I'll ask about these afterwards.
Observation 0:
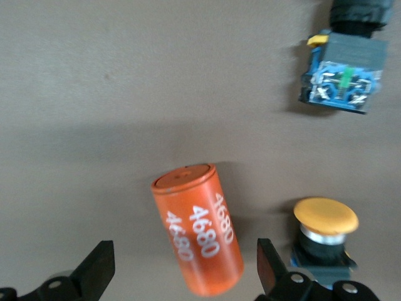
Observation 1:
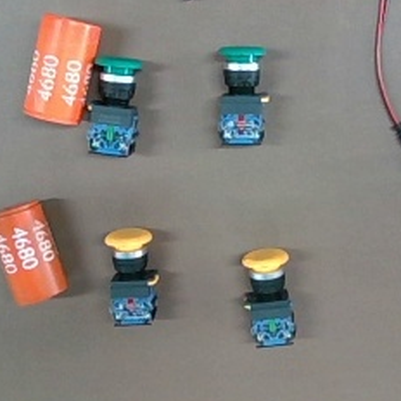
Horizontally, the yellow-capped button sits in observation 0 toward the right.
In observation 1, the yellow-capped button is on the left.
